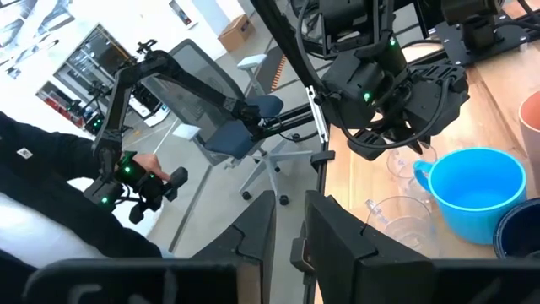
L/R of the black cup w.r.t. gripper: Right.
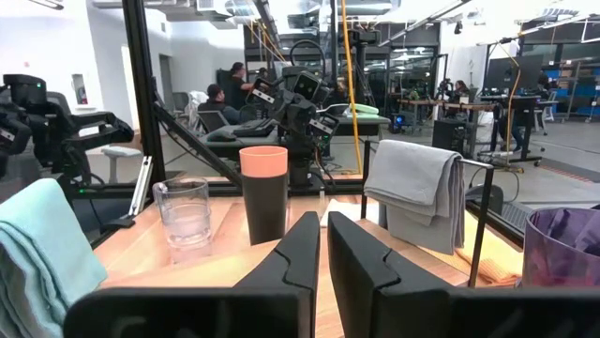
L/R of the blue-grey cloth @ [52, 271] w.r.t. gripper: Left.
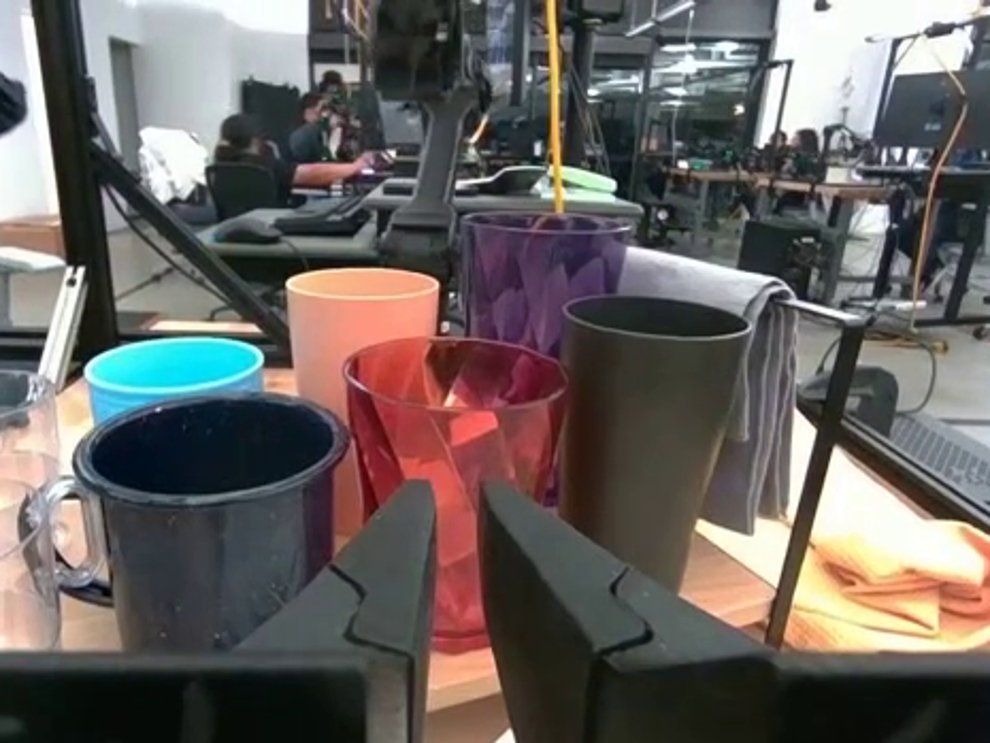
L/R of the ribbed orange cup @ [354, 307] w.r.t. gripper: Left.
